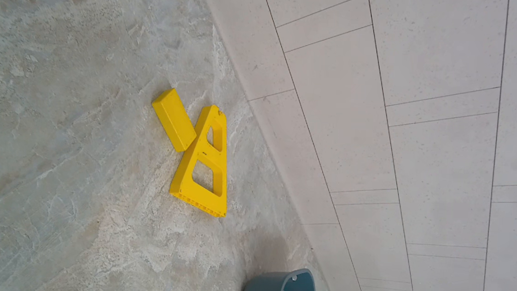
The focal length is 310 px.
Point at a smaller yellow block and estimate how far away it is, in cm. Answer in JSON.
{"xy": [170, 110], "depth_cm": 32.7}
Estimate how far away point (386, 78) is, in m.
0.43
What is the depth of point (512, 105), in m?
0.40
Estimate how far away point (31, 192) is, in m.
0.22
